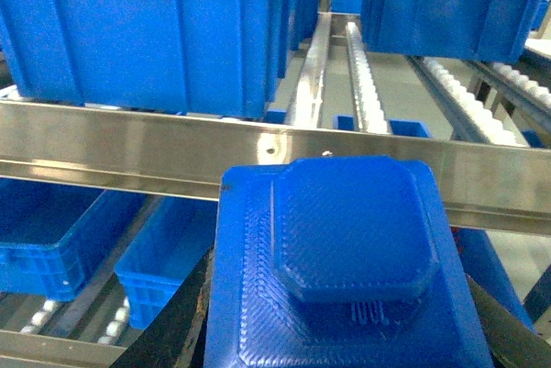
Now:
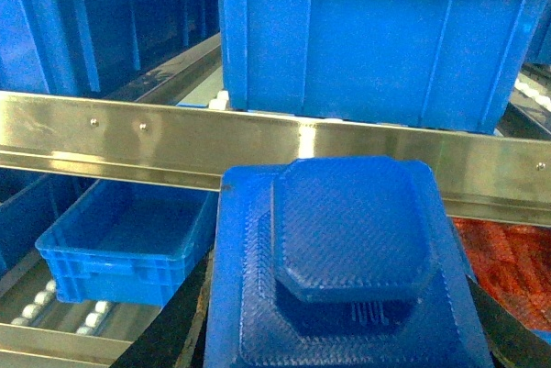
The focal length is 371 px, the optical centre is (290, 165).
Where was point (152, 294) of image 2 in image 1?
[34, 283]
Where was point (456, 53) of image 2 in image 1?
[199, 41]
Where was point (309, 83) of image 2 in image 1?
[76, 71]
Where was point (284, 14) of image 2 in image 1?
[33, 4]
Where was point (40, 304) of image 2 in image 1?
out of view
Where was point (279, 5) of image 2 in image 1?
out of view
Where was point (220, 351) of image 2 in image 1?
on the gripper
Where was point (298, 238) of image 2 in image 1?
moved
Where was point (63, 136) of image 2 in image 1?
out of view
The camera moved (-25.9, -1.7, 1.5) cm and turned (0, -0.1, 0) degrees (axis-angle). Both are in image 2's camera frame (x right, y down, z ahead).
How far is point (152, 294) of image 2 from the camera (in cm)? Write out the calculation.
Same point in image 1: (34, 283)
Lens distortion: small
Corrected for the turn = (34, 283) rotated by (0, 0.1, 0) degrees = (35, 283)
Parallax in x = 35 − 152 = -117 px
Pixels from centre = 35 − 290 = -255 px
Depth = (focal length × move right − pixels from centre × move ahead) / parallax = (371 × (-25.9) − (-255) × 1.5) / (-117) = (-9608.9 − (-382.5)) / (-117) = -9226.4 / (-117) = 78.9 cm
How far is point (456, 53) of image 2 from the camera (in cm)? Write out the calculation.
Same point in image 1: (199, 41)
Lens distortion: small
Corrected for the turn = (199, 41) rotated by (0, 0.1, 0) degrees = (200, 41)
Parallax in x = 200 − 456 = -256 px
Pixels from centre = 200 − 290 = -90 px
Depth = (focal length × move right − pixels from centre × move ahead) / parallax = (371 × (-25.9) − (-90) × 1.5) / (-256) = (-9608.9 − (-135)) / (-256) = -9473.9 / (-256) = 37.0 cm
